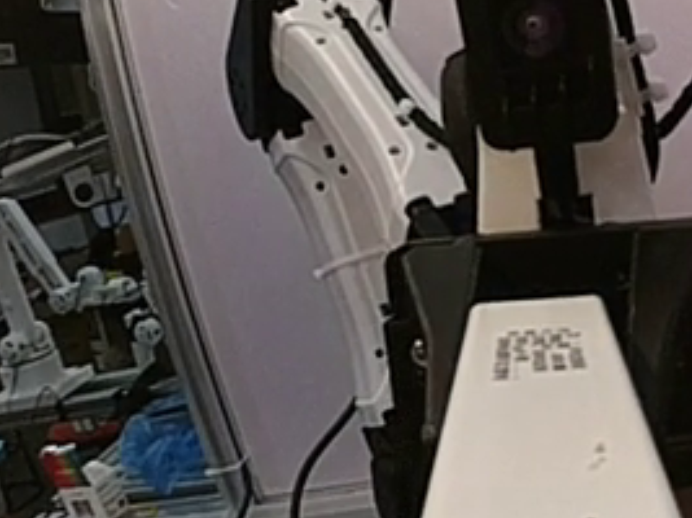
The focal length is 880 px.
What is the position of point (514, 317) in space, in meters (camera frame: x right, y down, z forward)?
(0.032, 0.011, 0.165)

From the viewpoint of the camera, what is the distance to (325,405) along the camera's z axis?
805 millimetres

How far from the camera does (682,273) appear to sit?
18.4 cm

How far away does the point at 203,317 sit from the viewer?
81.6cm

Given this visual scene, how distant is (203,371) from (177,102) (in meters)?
0.247

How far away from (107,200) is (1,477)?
3.599 feet

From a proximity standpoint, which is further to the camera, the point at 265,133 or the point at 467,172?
the point at 265,133

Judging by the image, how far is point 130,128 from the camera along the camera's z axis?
788 mm

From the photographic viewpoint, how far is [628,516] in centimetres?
8.4

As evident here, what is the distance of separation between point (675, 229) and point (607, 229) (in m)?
0.017

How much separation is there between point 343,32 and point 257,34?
51 mm

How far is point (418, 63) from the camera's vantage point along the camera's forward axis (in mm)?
719

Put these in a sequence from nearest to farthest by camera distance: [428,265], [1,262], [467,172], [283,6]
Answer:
1. [428,265]
2. [467,172]
3. [283,6]
4. [1,262]

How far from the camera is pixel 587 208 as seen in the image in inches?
9.25

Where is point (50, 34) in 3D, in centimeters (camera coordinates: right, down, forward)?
(-31.7, -22.5, 87.4)

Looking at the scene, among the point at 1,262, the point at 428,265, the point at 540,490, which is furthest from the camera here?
the point at 1,262

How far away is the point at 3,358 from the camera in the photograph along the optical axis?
4.456 feet

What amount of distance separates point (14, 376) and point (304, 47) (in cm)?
108.7

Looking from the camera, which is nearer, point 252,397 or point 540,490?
point 540,490

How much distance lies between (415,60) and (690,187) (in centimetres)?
25.4

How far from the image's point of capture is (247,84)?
20.51 inches

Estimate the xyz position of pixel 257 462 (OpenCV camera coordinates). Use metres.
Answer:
(-0.088, 0.194, 0.833)

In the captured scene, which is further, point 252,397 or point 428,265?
point 252,397
